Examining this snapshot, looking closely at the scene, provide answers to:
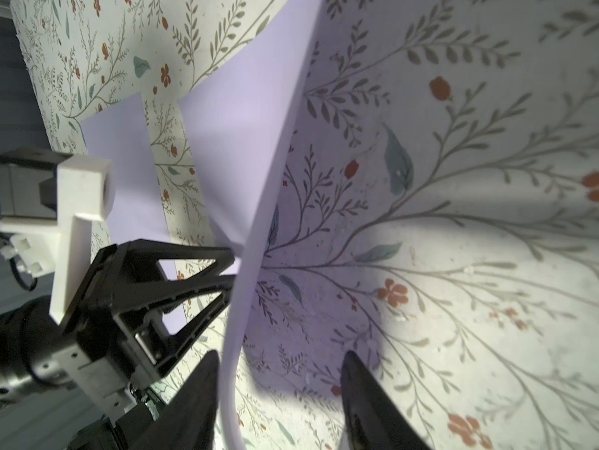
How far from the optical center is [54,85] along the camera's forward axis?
397 millimetres

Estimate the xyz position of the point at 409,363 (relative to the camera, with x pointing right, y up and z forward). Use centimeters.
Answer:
(6.3, -7.4, 15.1)

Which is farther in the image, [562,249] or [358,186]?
[358,186]

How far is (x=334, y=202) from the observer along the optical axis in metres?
0.153

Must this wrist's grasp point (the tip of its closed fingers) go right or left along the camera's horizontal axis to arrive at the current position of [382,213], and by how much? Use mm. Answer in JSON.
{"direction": "right", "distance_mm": 49}

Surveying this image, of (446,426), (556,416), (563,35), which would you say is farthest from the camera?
(446,426)

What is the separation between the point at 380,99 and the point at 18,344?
0.229m

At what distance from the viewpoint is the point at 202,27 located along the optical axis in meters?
0.178

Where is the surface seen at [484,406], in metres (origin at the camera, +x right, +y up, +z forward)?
(0.092, -0.084, 0.134)

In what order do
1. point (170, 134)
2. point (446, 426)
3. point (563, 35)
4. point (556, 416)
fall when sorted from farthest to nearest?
point (170, 134) > point (446, 426) > point (556, 416) > point (563, 35)

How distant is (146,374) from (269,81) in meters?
0.183

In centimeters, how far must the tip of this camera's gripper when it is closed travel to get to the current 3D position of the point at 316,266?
8.2

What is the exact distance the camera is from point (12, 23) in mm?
480

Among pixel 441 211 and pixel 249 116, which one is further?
pixel 249 116

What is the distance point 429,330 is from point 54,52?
0.588 m

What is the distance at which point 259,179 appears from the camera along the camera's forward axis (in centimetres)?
18.3

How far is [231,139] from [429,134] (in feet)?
0.440

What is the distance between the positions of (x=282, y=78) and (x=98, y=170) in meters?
0.114

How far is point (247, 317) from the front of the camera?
226 millimetres

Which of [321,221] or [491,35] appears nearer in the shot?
[491,35]

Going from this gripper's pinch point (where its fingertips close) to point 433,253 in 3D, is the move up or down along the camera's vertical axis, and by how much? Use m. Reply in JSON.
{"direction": "up", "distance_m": 0.036}

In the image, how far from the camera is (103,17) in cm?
25.2

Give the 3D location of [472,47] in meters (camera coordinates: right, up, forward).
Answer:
(0.067, 0.064, 0.101)

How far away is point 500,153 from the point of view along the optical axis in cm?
10.5

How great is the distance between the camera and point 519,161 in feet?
0.338

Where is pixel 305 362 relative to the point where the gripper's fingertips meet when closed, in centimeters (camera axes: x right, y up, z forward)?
(1.0, -5.2, 10.7)

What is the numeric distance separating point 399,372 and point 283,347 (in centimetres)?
9.5
